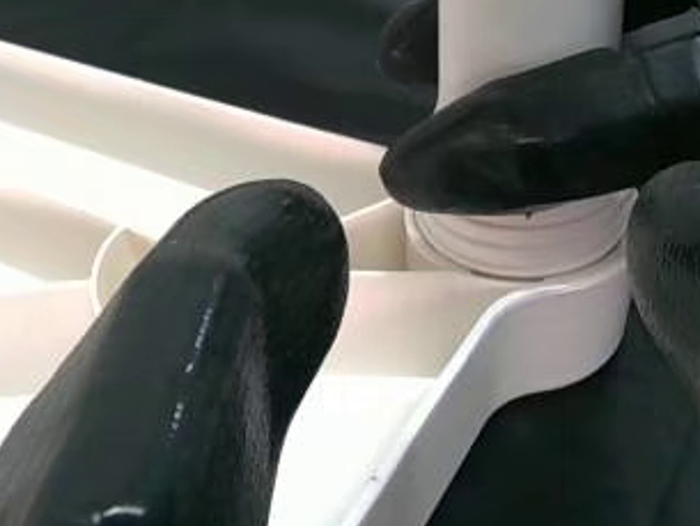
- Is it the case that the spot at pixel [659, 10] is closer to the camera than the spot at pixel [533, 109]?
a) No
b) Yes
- a
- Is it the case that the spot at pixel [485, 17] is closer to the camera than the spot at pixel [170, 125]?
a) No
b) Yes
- b
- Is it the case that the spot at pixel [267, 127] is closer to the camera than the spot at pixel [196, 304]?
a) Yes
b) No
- b
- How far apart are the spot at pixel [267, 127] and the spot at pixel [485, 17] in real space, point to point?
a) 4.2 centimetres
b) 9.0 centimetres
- b
